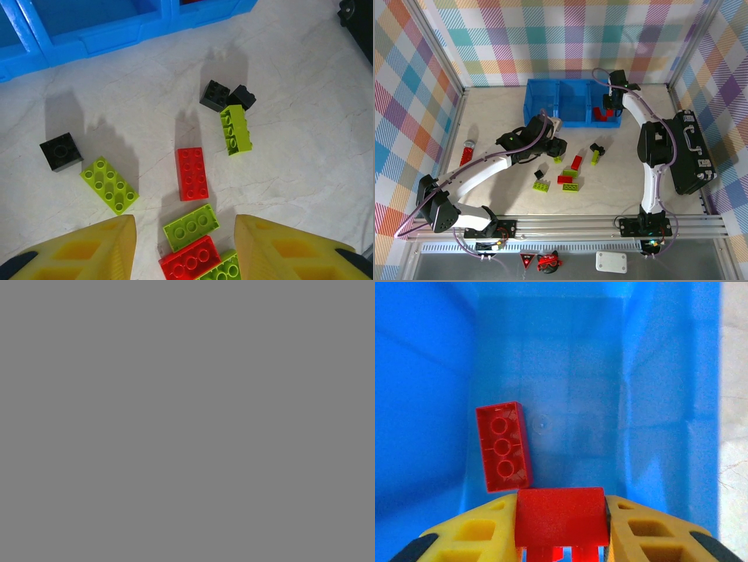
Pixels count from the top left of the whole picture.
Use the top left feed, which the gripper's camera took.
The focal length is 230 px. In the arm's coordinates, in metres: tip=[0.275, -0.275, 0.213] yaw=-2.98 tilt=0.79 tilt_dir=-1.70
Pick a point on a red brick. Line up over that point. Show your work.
Red brick: pixel (190, 258)
Spot straight below the gripper: (139, 217)
Error right in the picture ≈ 0.057 m
Error up in the picture ≈ -0.045 m
Picture right, in the arm's axes = (cos(yaw), sin(yaw)) = (cos(-2.98), sin(-2.98)) = (-0.987, -0.161)
Picture up, in the arm's axes = (-sin(yaw), cos(yaw)) = (0.161, -0.987)
Move = error right × picture right + error up × picture up = 0.057 × (-0.987, -0.161) + (-0.045) × (0.161, -0.987) = (-0.064, 0.035) m
New position = tip + move = (0.275, -0.275) + (-0.064, 0.035) = (0.211, -0.240) m
Distance to move = √((-0.064)² + 0.035²) = 0.073 m
Already lined up (within 0.02 m)? 0.073 ≥ 0.02, so no
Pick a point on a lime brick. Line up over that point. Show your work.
Lime brick: pixel (189, 226)
Spot straight below the gripper: (139, 217)
Error right in the picture ≈ 0.059 m
Error up in the picture ≈ -0.011 m
Picture right, in the arm's axes = (cos(yaw), sin(yaw)) = (cos(-2.98), sin(-2.98)) = (-0.987, -0.161)
Picture up, in the arm's axes = (-sin(yaw), cos(yaw)) = (0.161, -0.987)
Move = error right × picture right + error up × picture up = 0.059 × (-0.987, -0.161) + (-0.011) × (0.161, -0.987) = (-0.060, 0.001) m
New position = tip + move = (0.275, -0.275) + (-0.060, 0.001) = (0.215, -0.274) m
Distance to move = √((-0.060)² + 0.001²) = 0.060 m
Already lined up (within 0.02 m)? 0.060 ≥ 0.02, so no
